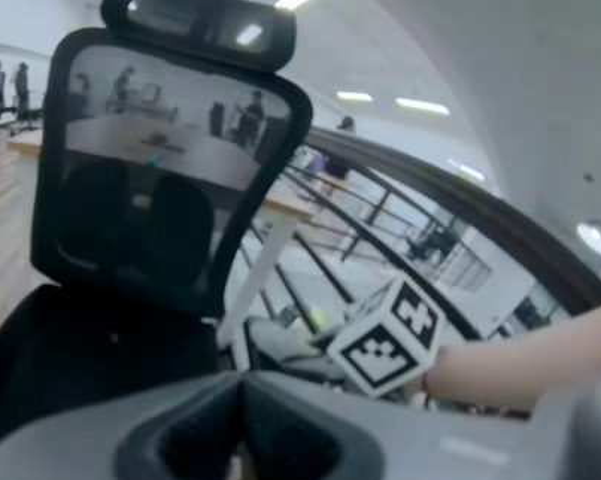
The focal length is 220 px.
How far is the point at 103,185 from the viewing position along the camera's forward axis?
0.29 meters

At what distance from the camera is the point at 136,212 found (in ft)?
1.08

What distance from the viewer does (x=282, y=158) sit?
16.48 inches

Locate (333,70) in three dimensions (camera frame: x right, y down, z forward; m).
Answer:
(0.940, -3.905, 4.747)

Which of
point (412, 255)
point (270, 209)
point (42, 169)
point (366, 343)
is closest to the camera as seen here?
point (366, 343)

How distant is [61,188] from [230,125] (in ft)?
1.09

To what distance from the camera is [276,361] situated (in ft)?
0.91

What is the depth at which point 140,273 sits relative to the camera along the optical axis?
14.47 inches

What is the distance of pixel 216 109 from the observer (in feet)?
1.15

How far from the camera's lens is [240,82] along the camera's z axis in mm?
352

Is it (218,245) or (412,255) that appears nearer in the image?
(218,245)

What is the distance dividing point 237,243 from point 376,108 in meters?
6.25

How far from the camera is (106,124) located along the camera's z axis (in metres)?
0.27

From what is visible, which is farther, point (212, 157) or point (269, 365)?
point (212, 157)

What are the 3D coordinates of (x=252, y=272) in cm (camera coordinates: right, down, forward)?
(-15.7, 10.7, 72.9)

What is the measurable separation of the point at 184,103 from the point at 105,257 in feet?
1.08

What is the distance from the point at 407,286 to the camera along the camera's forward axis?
7.95 inches

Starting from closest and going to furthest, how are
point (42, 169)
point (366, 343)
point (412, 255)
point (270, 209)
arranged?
point (366, 343) < point (42, 169) < point (270, 209) < point (412, 255)

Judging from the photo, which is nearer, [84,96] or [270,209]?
[84,96]

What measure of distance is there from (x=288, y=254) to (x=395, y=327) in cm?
177.3

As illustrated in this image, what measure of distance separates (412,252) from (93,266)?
419.5 cm

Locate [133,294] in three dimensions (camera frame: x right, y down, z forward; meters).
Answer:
(-0.355, 0.115, 0.383)

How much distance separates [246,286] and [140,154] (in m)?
0.55
